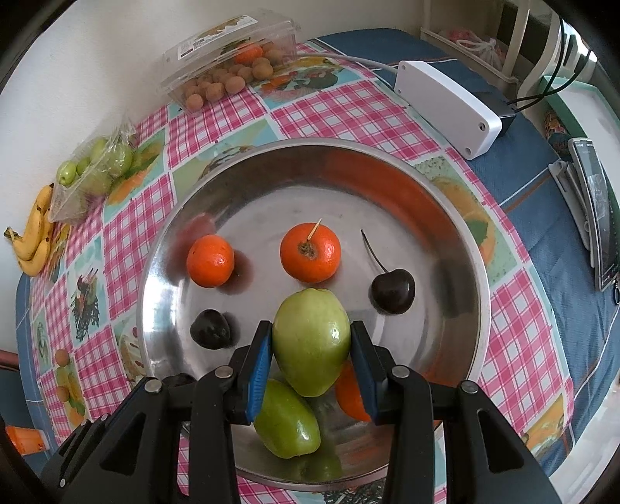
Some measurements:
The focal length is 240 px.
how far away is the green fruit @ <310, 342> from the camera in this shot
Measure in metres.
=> Somewhere near 0.098 m.
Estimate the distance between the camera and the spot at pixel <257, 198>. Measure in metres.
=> 0.177 m, roughly.
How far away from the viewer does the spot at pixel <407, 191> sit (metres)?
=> I'd say 0.141 m.
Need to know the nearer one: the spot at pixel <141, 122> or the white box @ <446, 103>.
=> The white box @ <446, 103>, by the look of it.
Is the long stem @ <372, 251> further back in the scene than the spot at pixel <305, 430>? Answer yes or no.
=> yes
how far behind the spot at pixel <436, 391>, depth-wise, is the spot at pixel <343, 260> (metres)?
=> by 0.094 m
